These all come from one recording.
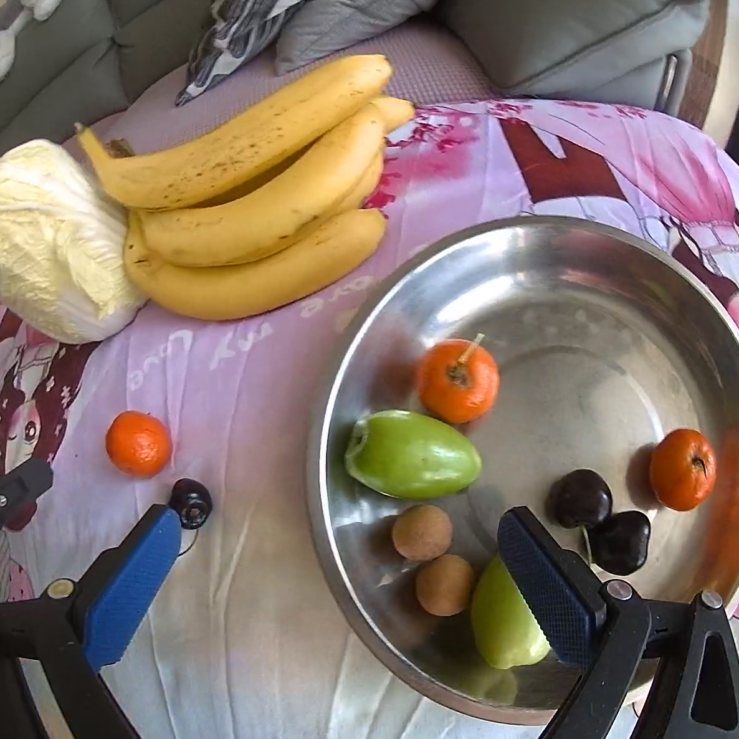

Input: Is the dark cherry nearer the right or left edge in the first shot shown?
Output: right
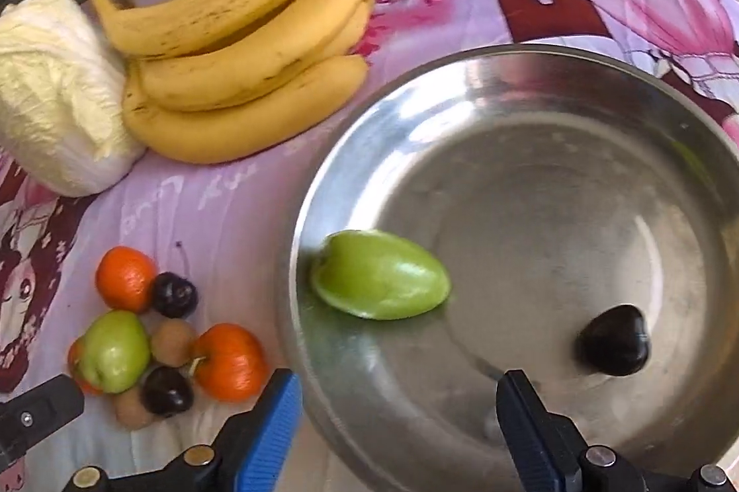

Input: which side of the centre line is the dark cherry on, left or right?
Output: right
